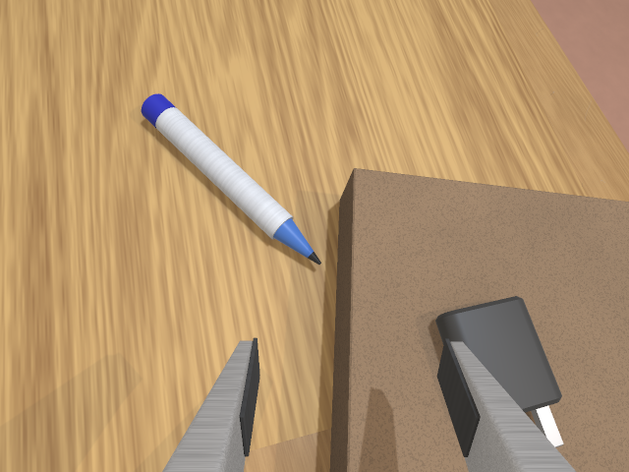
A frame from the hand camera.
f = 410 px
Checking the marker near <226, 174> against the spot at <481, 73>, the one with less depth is the marker near <226, 174>.
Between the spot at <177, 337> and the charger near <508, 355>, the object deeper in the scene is the spot at <177, 337>.
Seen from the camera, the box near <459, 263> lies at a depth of 20.5 cm.
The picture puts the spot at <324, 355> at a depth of 21.9 cm.
